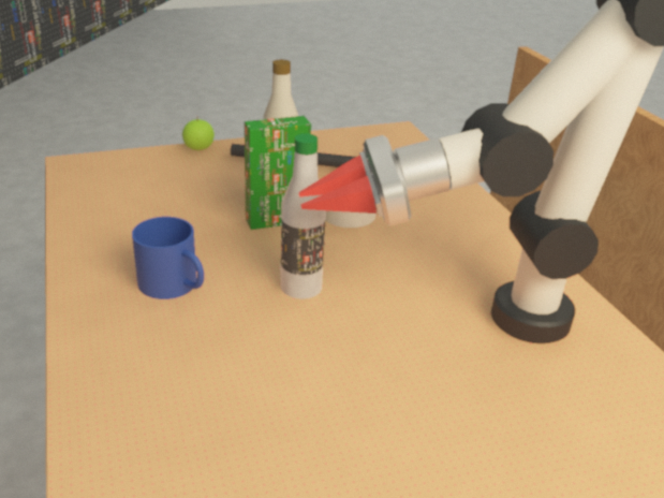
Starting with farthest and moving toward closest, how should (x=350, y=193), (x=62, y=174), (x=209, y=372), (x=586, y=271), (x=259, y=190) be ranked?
(x=586, y=271) → (x=62, y=174) → (x=259, y=190) → (x=209, y=372) → (x=350, y=193)

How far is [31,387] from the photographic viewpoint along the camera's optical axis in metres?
1.902

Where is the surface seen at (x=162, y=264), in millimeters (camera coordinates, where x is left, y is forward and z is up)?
(230, 962, -21)

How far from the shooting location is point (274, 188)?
3.729ft

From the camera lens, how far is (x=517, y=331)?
954 mm

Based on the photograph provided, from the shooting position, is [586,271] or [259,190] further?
[586,271]

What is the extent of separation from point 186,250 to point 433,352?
1.162 ft

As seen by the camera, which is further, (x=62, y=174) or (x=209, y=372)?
(x=62, y=174)

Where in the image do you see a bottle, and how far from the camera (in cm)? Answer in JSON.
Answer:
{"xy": [301, 226], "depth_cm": 95.0}

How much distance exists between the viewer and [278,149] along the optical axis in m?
1.103

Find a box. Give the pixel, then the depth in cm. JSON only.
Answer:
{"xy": [269, 166], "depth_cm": 111.4}

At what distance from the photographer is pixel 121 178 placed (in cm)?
129.5

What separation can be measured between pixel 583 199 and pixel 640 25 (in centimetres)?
20.5

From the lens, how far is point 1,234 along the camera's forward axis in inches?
100.30

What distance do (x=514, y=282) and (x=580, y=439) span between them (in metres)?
0.230

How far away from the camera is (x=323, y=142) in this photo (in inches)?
57.96

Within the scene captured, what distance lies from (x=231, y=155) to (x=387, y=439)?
0.750 meters

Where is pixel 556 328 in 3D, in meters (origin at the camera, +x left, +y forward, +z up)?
(-0.286, 0.944, -0.102)

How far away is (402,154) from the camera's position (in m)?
0.822

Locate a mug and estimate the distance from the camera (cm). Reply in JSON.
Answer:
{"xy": [166, 263], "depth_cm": 96.2}
